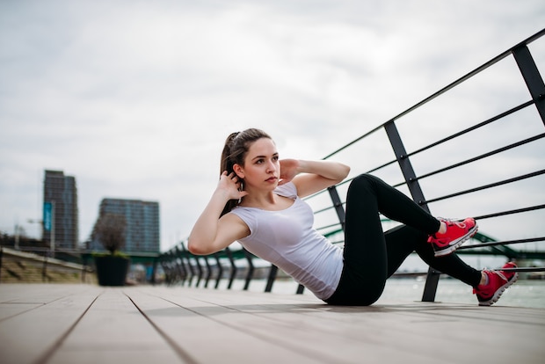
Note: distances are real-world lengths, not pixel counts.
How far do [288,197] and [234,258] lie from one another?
496cm

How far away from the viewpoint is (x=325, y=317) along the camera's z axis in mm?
1542

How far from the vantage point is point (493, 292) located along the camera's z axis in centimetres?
227

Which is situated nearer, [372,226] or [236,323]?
[236,323]

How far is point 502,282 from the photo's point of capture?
2299 millimetres

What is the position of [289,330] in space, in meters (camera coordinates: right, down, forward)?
(0.04, 0.38, 1.17)

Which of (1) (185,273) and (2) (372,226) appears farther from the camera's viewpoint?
(1) (185,273)

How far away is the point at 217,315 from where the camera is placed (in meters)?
1.62

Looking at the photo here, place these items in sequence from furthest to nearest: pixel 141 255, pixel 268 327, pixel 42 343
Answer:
pixel 141 255, pixel 268 327, pixel 42 343

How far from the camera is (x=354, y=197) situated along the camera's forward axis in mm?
2239

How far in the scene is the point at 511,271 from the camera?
228 cm

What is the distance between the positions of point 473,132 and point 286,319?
175 centimetres

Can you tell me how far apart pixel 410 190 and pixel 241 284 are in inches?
177

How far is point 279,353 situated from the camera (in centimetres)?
83

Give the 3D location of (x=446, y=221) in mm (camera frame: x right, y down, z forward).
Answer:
(860, 194, 2250)

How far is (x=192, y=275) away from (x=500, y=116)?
953cm

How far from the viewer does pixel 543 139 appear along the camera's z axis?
6.94ft

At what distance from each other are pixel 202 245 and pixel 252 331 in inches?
38.4

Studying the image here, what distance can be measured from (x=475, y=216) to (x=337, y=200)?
1.66 m

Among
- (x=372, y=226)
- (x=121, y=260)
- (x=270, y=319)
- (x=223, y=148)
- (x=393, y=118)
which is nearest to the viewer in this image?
(x=270, y=319)

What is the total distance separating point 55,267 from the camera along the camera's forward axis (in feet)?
79.4

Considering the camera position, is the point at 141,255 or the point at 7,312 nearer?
the point at 7,312

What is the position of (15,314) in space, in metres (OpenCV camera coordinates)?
(-0.93, 0.48, 1.65)
